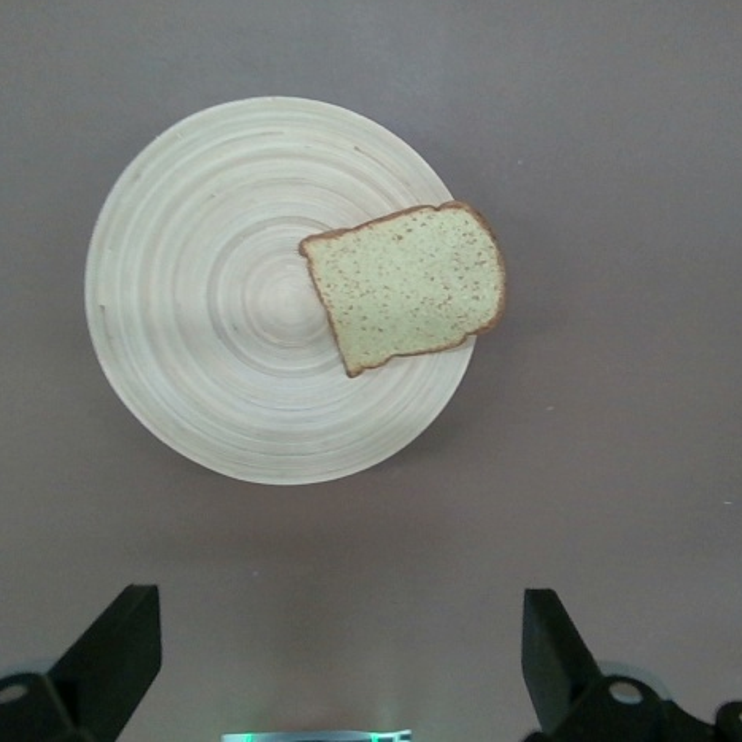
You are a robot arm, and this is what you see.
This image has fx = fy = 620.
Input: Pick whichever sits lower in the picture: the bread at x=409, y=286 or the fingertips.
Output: The fingertips.
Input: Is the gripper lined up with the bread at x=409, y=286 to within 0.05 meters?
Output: No.
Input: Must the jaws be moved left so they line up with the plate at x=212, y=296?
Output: Yes.
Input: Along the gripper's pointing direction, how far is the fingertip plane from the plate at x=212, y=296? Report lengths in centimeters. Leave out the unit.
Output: 33.9
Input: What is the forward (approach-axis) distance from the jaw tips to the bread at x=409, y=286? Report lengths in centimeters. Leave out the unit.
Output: 31.4
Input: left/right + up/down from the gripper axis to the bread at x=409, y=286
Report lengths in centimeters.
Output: 2.9 right and 9.6 up
